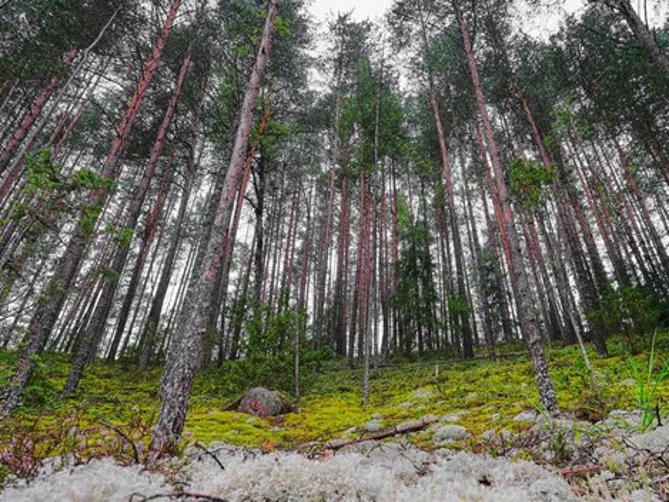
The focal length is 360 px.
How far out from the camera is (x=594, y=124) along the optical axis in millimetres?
14501

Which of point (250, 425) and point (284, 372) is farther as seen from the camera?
point (284, 372)

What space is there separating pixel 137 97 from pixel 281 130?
393 centimetres

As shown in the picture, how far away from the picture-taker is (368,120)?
43.3ft

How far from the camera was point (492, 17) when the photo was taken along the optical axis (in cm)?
959

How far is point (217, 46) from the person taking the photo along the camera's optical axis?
1313 cm

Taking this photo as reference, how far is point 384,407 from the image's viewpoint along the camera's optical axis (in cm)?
779

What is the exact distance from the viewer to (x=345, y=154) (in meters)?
15.0

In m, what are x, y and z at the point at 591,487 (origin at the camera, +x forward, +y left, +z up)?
(1.22, -0.95, -0.87)

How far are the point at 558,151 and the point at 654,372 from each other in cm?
1025

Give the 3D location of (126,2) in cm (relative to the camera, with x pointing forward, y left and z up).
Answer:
(1056, 571, 693)

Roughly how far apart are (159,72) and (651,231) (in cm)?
1979

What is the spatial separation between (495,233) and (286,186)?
1286 centimetres

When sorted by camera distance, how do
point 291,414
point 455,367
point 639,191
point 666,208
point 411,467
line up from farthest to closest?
1. point 666,208
2. point 639,191
3. point 455,367
4. point 291,414
5. point 411,467

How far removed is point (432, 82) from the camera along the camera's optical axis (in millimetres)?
14733

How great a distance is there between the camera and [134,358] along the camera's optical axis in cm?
1751

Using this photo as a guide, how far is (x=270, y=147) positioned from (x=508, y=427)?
11.5 m

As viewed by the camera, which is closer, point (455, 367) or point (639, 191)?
point (455, 367)

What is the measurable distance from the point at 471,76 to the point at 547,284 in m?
11.6

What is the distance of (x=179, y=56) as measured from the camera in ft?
40.9

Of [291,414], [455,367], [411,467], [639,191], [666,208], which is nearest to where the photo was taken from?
[411,467]

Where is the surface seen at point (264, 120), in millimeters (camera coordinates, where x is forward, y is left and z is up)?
(9172, 1694, 3283)

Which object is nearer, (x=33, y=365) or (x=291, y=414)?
(x=33, y=365)
